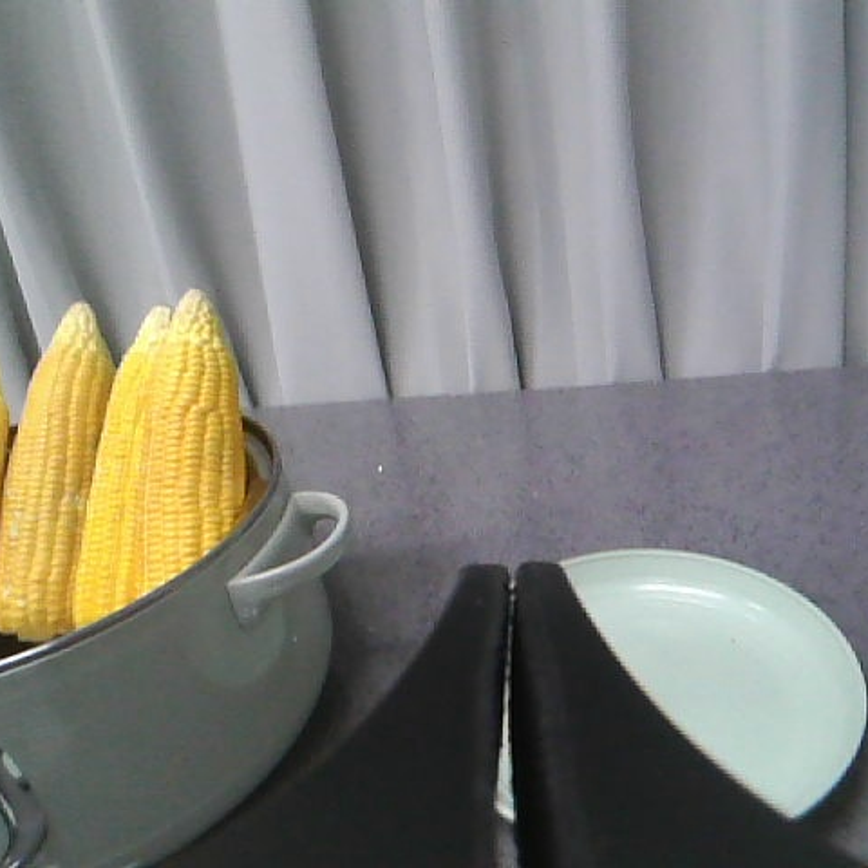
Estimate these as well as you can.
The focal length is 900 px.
### To aim at the green plate located at (x=731, y=671), where should the TCP go, across and up or down? (Unit: millimeters)
Right by 110 mm; down by 214 mm.

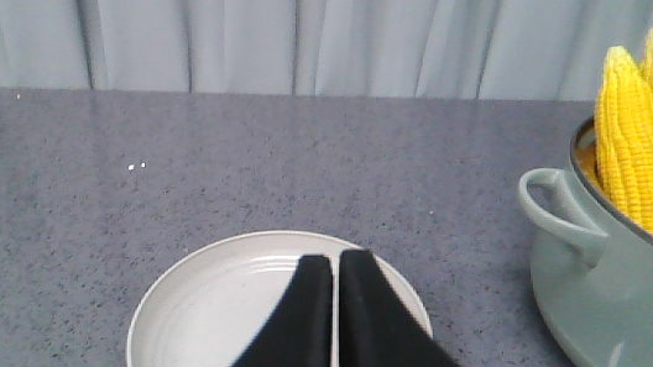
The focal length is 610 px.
### To aim at the white plate located at (x=217, y=328), where should the TCP go, across and up or down? (Unit: millimeters)
Left by 76 mm; down by 205 mm.

